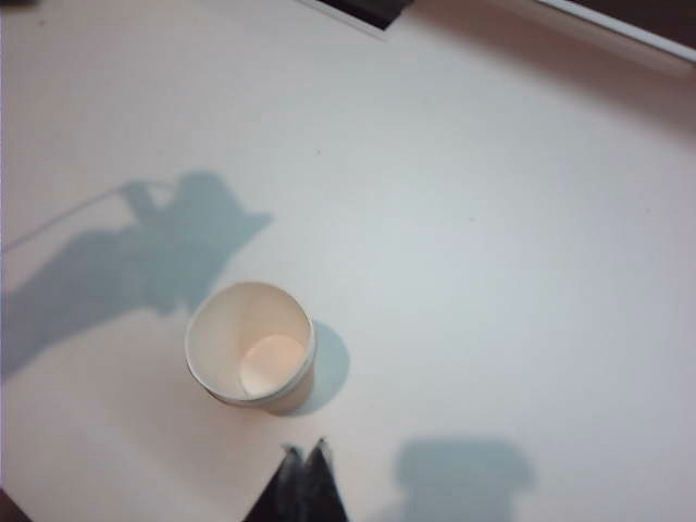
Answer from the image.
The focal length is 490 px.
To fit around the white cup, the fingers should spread 8.0 centimetres.
